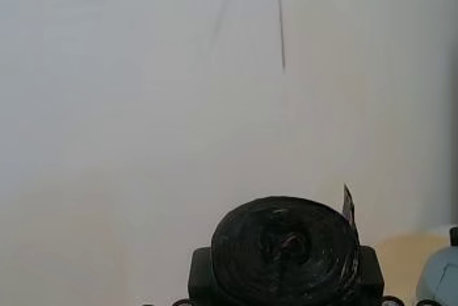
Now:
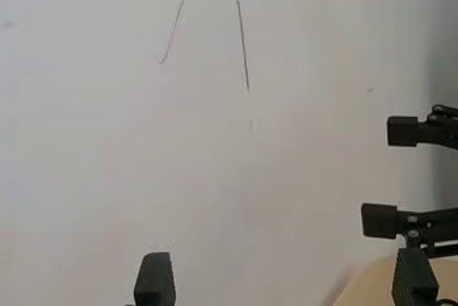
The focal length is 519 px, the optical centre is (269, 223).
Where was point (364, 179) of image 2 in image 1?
[385, 165]
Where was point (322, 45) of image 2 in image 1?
[351, 34]
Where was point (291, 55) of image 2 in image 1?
[324, 42]
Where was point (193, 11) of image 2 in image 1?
out of view
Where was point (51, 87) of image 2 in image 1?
[120, 57]
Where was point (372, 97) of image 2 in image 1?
[396, 87]
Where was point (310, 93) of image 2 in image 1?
[339, 79]
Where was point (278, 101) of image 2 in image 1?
[310, 84]
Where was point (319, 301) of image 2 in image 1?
hidden
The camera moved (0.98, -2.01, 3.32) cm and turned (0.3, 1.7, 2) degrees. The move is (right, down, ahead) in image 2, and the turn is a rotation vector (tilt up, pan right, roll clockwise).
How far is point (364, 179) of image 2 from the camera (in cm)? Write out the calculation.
In image 1: (385, 165)
Lens distortion: small
With the camera's turn undone = (385, 165) rotated by (-0.3, -1.7, -2) degrees = (367, 164)
Disparity in y = 164 - 179 = -15 px
Pixels from centre = 164 - 223 = -59 px
Depth = (focal length * move down - pixels from centre * move ahead) / disparity = (519 * (-2.01) - (-59) * 3.32) / (-15) = (-1043.19 - (-195.88)) / (-15) = -847.31 / (-15) = 56.5 cm
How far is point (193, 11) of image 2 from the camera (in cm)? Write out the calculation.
In image 1: out of view, so can't triangulate
Depth by eye ≈ 29.5 cm
